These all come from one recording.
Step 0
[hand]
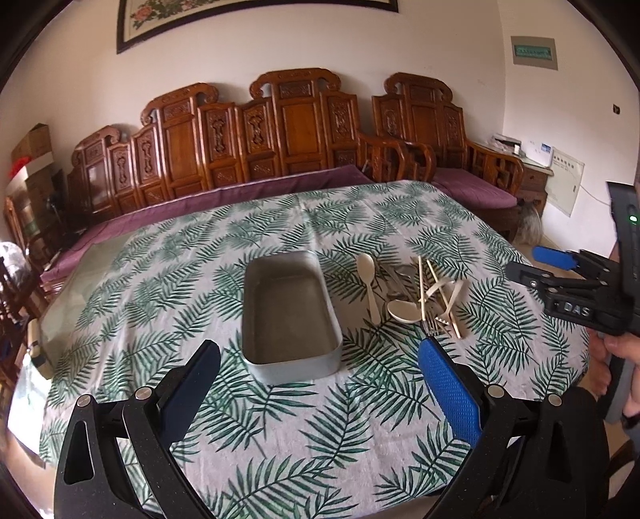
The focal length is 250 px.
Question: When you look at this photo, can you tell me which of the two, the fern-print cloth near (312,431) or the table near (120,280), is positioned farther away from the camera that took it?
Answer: The table.

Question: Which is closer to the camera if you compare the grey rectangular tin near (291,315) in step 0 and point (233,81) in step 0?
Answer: The grey rectangular tin near (291,315) in step 0.

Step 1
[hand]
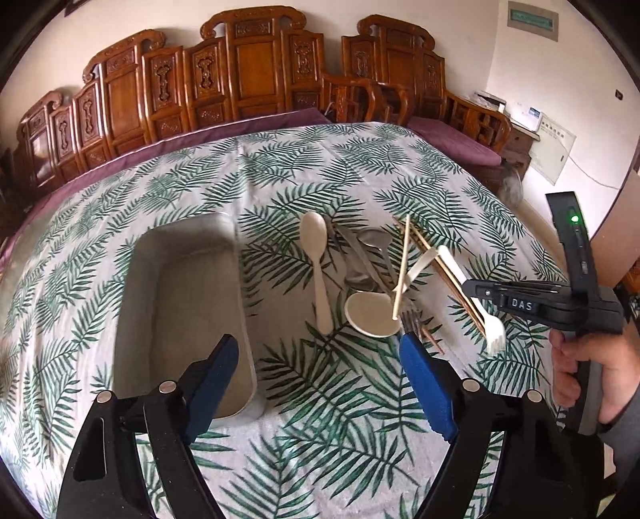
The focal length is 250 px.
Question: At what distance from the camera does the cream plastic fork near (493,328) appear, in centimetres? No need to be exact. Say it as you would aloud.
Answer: Twenty-one centimetres.

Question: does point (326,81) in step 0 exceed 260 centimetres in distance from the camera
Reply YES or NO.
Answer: NO.

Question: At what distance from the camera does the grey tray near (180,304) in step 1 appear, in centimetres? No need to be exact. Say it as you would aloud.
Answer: Twenty-three centimetres.

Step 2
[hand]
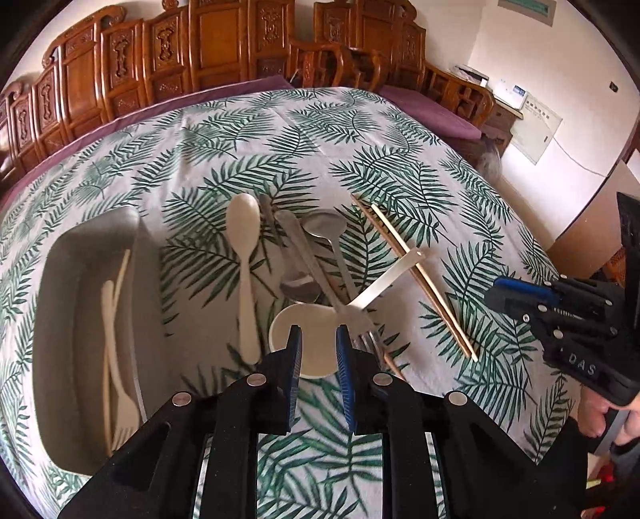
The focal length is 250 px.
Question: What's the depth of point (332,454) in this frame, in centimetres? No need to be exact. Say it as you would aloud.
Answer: Thirteen centimetres.

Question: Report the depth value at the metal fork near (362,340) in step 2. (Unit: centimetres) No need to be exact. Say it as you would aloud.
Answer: Seventeen centimetres.

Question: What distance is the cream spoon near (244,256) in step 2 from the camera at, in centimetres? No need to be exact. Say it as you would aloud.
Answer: Twenty-one centimetres.

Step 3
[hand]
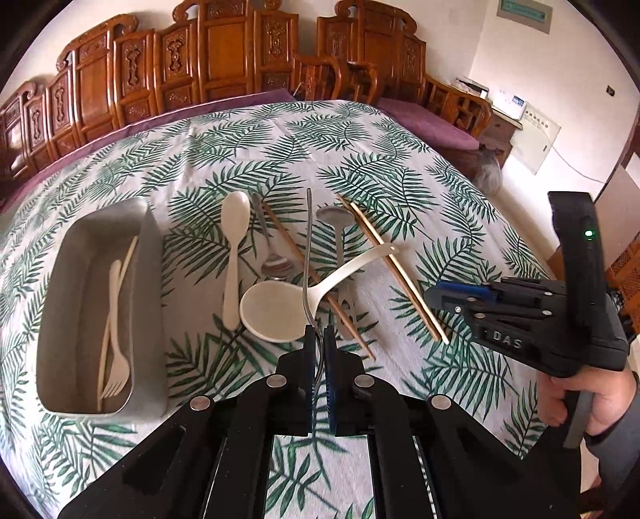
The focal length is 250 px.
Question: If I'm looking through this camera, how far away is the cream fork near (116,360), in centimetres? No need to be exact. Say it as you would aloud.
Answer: Fifteen centimetres.

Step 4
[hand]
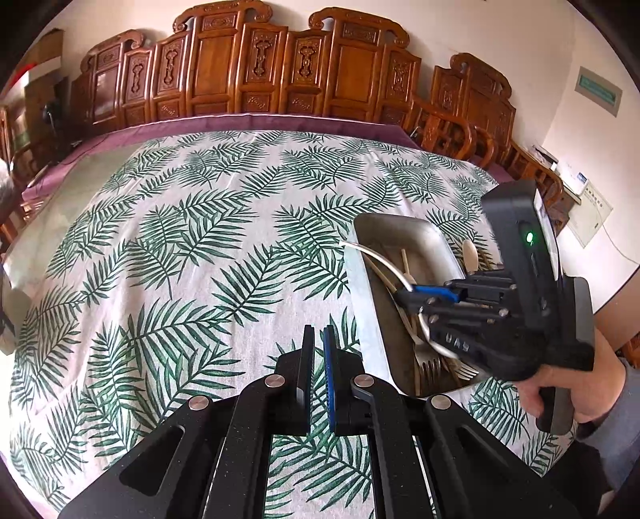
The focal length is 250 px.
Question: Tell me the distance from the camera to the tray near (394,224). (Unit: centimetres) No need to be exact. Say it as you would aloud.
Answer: Twenty-nine centimetres.

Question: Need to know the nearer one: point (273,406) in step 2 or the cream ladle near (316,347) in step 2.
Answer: Point (273,406) in step 2.

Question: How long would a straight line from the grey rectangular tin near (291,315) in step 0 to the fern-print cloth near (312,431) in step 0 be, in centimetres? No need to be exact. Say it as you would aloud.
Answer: Eighteen centimetres.

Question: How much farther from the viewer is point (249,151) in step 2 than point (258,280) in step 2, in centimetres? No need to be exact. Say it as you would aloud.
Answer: Ten centimetres.

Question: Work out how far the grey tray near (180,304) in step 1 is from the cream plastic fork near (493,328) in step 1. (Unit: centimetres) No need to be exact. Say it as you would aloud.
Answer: Thirty-four centimetres.

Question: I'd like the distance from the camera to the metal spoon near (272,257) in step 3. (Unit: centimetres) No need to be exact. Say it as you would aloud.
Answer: Twenty-three centimetres.

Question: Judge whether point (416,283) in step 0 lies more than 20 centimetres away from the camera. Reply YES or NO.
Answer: YES.

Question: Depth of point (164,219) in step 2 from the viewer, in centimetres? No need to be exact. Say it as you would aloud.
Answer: Twenty-two centimetres.

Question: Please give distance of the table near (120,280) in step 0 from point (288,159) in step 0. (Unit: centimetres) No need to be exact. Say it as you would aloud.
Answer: One hundred nine centimetres.

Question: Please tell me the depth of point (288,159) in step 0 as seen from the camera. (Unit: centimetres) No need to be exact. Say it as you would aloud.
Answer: One hundred twenty-eight centimetres.

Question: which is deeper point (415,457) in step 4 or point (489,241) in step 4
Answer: Point (489,241) in step 4.

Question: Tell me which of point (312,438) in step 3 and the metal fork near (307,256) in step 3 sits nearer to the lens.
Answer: Point (312,438) in step 3.

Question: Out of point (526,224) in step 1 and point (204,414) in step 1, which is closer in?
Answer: Point (204,414) in step 1.

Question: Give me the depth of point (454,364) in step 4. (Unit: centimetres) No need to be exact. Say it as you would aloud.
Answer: Twenty-two centimetres.

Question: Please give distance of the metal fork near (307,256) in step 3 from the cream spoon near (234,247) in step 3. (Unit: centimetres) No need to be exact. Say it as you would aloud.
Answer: Seven centimetres.

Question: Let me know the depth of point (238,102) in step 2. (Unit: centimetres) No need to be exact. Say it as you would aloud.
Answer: Forty-one centimetres.

